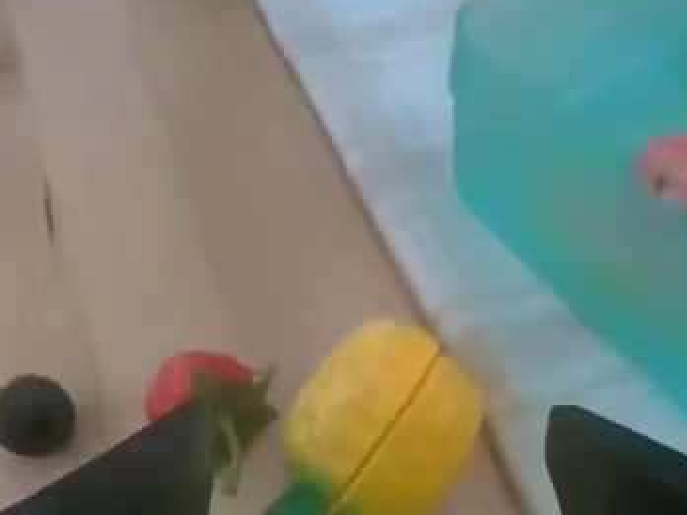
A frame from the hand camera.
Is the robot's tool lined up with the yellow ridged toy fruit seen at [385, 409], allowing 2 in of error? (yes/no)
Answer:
Yes.
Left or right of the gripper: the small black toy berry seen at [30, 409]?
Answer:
left
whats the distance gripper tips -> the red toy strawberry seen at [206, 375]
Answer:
About 8.7 cm from the red toy strawberry seen at [206, 375].
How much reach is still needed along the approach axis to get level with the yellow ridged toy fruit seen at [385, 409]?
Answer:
The yellow ridged toy fruit seen at [385, 409]: 4.5 cm.
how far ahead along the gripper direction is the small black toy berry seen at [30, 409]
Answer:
That'd be 6.8 cm.
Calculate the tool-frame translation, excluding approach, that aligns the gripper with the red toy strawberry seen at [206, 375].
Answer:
In the end effector's frame, pointing the fingers straight at the red toy strawberry seen at [206, 375] calls for a shift of 4.6 cm left and 2.1 cm down.
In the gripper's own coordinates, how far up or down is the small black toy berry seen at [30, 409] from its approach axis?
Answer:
The up/down offset of the small black toy berry seen at [30, 409] from the tool axis, in the gripper's own frame, is 3.1 cm down.
